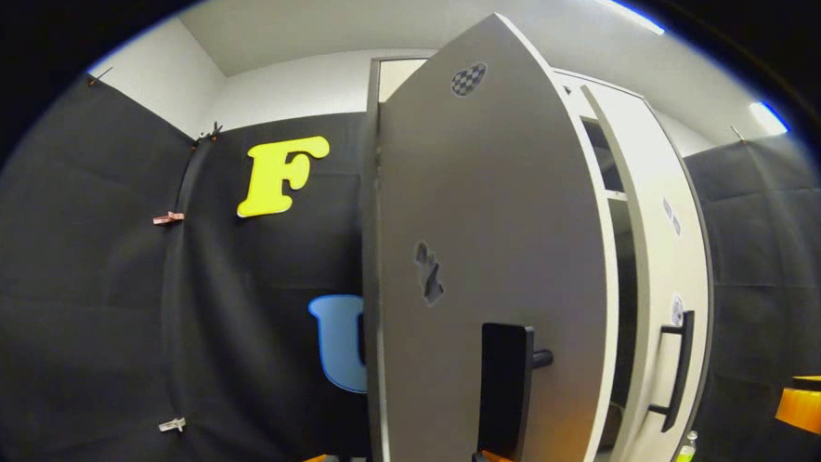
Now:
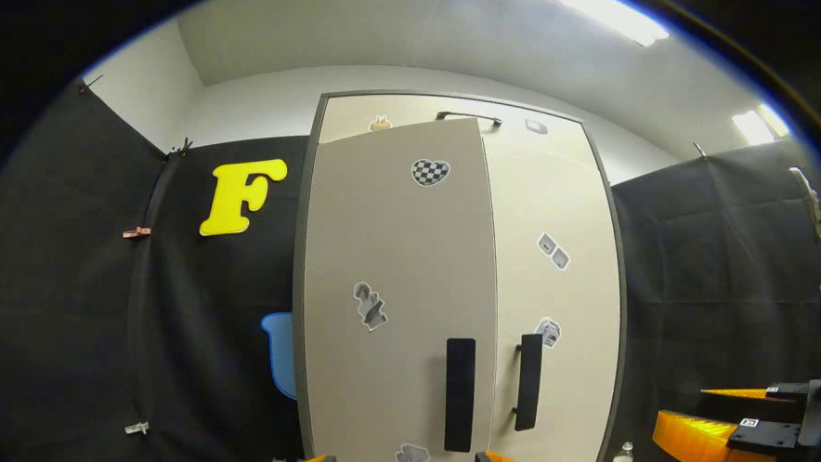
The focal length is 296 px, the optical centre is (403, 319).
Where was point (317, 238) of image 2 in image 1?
[391, 199]
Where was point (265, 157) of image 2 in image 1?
[304, 135]
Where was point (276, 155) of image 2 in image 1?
[316, 133]
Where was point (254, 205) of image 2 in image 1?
[296, 184]
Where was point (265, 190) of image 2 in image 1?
[307, 167]
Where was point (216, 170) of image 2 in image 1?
[252, 150]
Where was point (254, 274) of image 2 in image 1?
[300, 255]
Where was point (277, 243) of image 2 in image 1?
[324, 221]
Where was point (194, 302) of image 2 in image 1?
[235, 288]
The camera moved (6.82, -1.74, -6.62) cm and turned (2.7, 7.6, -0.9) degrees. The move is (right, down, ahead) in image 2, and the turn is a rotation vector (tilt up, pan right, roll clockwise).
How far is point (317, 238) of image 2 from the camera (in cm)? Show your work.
In image 1: (391, 199)
Lens distortion: too large to triangulate
Depth ~ 40.3 cm
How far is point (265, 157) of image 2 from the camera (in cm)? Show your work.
In image 1: (304, 135)
Lens distortion: too large to triangulate
Depth ~ 86.0 cm
